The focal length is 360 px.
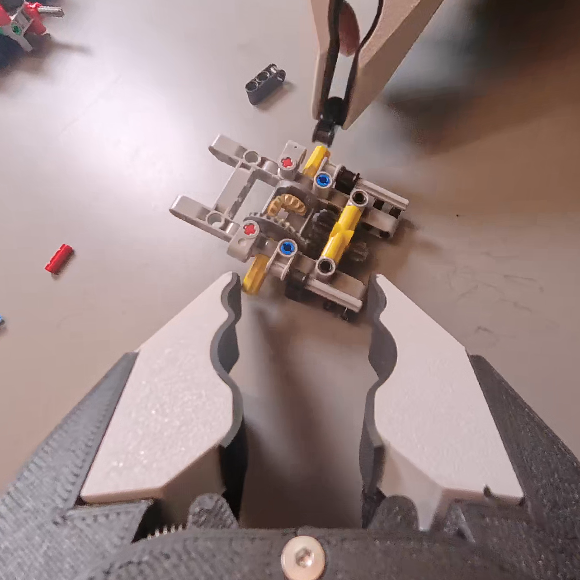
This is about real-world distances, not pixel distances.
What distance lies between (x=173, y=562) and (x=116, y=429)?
32 mm

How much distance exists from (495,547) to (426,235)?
0.420 feet

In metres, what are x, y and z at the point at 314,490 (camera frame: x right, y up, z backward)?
(0.010, -0.075, -0.130)

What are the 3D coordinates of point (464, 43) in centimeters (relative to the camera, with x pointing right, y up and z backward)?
(9.2, 12.7, -19.3)

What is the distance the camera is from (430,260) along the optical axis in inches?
6.08

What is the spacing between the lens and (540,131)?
0.549 ft

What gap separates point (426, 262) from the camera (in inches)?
6.09

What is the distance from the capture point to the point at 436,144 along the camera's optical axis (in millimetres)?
175

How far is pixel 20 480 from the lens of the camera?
6.4 centimetres

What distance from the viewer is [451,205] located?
0.532 ft

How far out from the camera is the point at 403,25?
13.1cm

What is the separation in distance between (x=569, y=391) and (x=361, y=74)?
14.0 centimetres

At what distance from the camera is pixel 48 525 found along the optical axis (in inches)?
2.25

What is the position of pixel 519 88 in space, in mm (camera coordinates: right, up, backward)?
(112, 97, -178)

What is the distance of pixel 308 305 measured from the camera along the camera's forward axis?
0.157m
